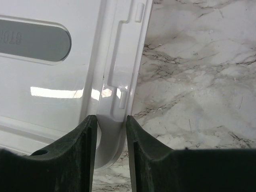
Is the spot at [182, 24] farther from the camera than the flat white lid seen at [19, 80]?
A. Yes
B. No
A. Yes

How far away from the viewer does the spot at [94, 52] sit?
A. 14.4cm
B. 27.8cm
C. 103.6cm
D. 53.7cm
A. 14.4cm

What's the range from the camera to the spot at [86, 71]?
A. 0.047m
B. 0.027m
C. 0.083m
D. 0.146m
D. 0.146m

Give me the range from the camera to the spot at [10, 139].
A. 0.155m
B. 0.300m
A. 0.155m

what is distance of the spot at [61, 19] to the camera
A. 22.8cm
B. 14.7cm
B. 14.7cm

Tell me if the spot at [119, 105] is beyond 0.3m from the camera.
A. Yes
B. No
B. No

